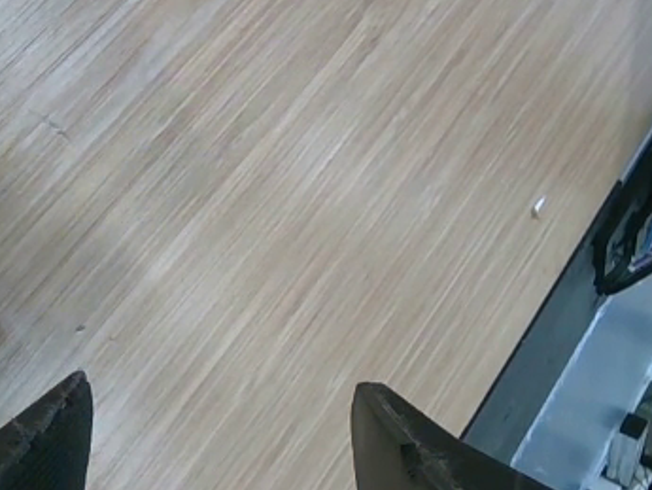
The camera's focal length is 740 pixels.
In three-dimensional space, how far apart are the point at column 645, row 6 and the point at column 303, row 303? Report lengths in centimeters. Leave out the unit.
29.8
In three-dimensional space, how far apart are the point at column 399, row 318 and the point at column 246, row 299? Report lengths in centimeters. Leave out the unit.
10.6
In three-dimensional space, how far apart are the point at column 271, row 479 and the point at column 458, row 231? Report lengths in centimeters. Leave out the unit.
13.1
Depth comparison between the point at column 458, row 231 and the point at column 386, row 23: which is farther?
point at column 458, row 231
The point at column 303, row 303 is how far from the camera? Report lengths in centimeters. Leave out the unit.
23.5
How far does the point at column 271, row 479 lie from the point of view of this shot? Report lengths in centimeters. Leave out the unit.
25.6
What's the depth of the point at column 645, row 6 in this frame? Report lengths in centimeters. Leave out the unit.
42.5
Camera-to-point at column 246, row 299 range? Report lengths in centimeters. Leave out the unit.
20.8
